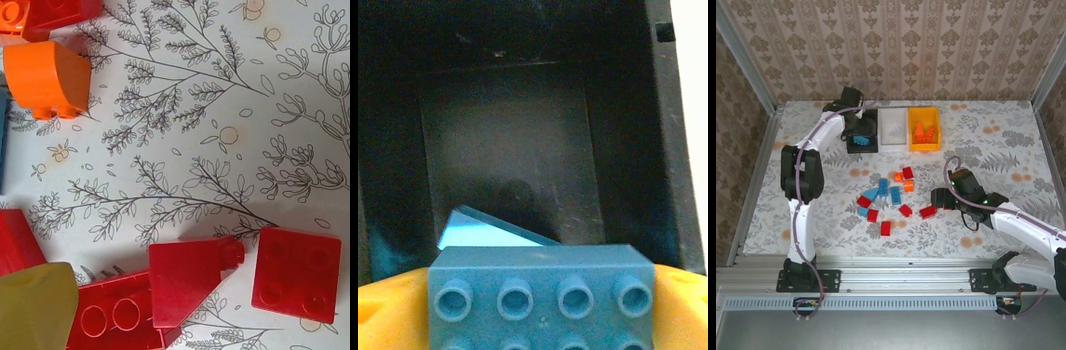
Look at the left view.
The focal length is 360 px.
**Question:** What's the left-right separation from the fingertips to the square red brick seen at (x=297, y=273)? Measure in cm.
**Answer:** 3.0 centimetres to the right

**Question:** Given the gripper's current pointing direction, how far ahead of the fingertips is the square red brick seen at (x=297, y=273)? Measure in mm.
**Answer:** 35 millimetres

